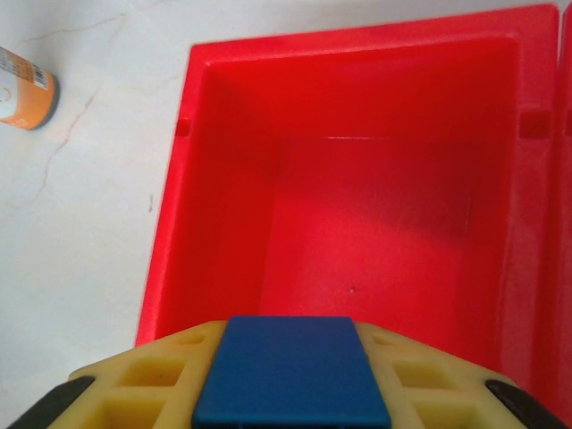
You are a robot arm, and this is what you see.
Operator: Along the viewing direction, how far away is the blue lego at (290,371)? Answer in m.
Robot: 0.066 metres.
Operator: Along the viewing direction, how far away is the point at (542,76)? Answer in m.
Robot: 0.091 metres.
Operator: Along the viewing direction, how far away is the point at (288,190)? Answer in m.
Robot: 0.193 metres.
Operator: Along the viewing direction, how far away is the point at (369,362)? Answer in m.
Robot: 0.070 metres.
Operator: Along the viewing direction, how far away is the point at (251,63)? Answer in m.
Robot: 0.129 metres.
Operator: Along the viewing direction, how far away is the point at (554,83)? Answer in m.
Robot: 0.090 metres.
